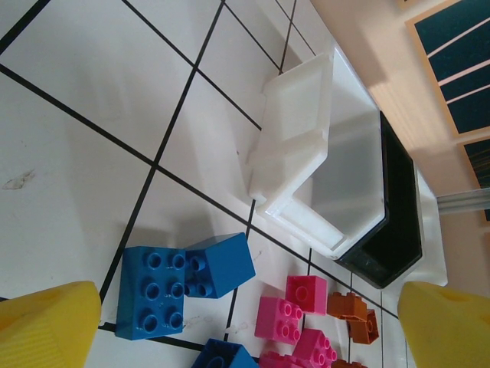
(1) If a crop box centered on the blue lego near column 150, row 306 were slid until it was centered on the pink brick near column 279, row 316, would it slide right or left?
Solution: right
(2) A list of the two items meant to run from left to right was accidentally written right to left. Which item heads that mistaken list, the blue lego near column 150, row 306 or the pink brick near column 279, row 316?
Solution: the pink brick
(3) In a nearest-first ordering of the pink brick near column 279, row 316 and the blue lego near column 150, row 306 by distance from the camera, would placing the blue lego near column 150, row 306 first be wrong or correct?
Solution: correct
